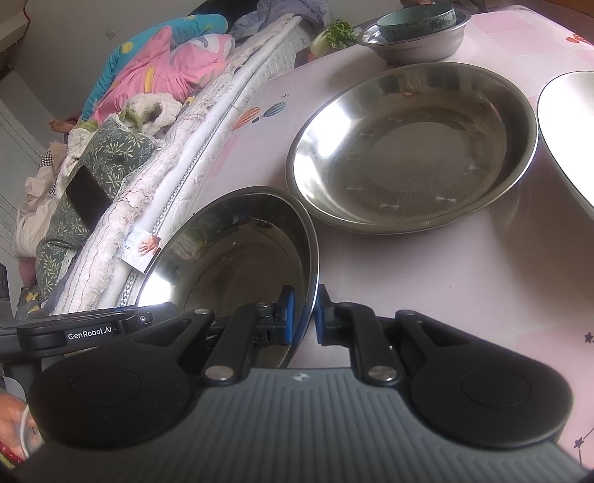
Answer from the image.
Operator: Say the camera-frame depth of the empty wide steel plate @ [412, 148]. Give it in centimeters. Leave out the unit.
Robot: 21.0
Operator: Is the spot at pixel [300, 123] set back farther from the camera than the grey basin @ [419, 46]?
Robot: yes
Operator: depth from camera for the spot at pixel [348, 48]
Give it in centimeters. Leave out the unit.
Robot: 44.9
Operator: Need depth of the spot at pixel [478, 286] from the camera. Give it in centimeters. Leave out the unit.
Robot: 12.7
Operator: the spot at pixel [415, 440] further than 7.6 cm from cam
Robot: no
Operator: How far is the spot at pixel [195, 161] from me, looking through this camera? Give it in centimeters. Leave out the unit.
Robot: 52.9
